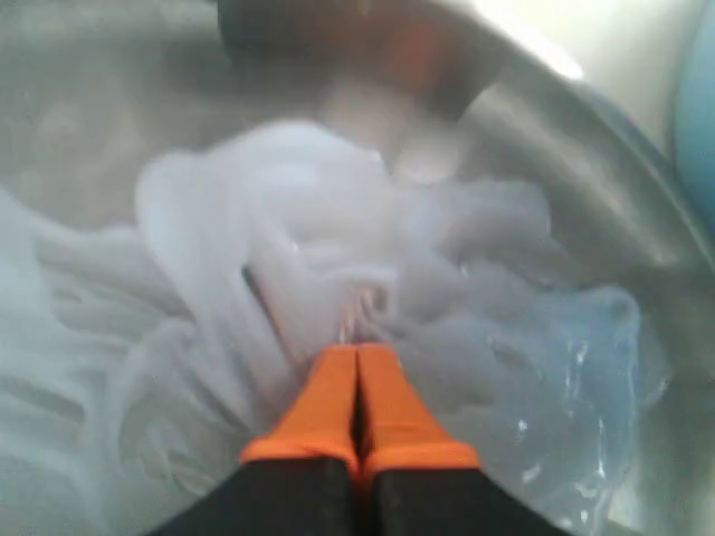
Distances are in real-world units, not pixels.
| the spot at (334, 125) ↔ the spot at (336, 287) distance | 0.03 metres |
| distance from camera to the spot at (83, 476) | 0.12 metres |
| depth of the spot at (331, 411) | 0.09 metres |
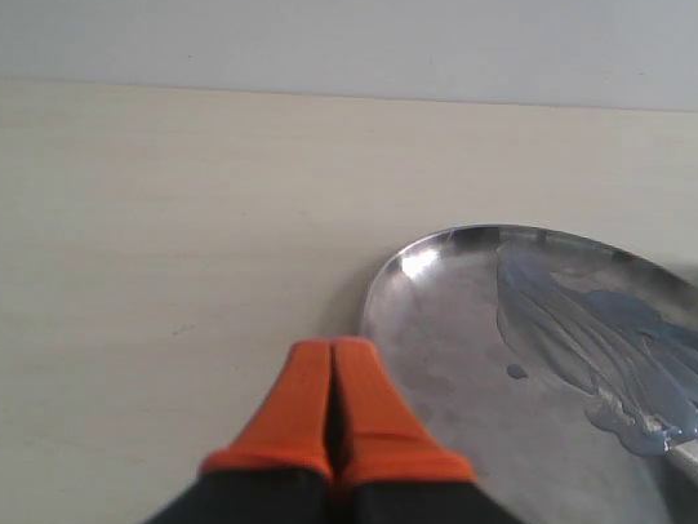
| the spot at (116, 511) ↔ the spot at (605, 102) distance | 0.67 metres |
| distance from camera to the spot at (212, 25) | 0.61 metres |
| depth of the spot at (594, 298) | 0.43 metres |
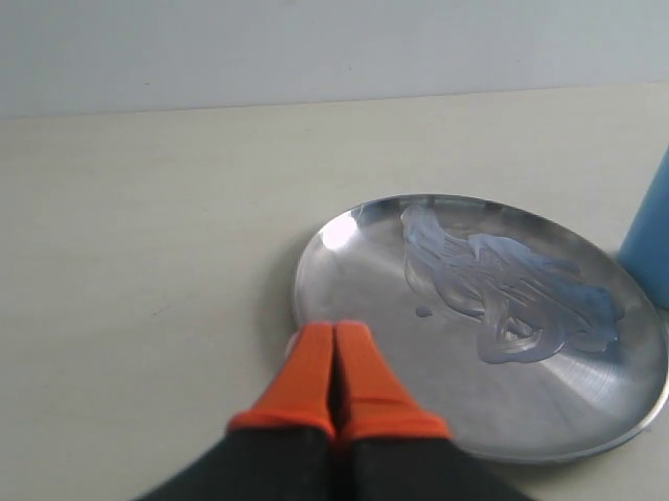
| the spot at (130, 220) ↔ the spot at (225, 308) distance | 0.14 metres |
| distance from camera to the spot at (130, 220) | 0.45 metres |
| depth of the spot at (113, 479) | 0.26 metres |
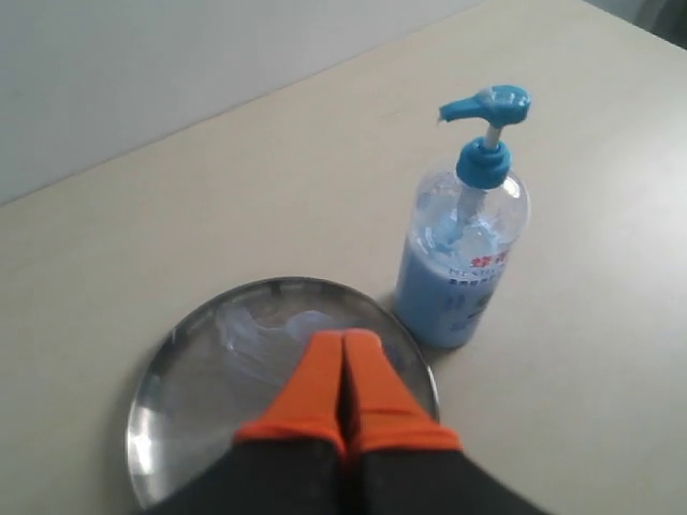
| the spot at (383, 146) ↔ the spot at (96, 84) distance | 0.34 metres |
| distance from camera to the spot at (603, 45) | 0.84 metres |
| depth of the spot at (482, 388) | 0.48 metres |
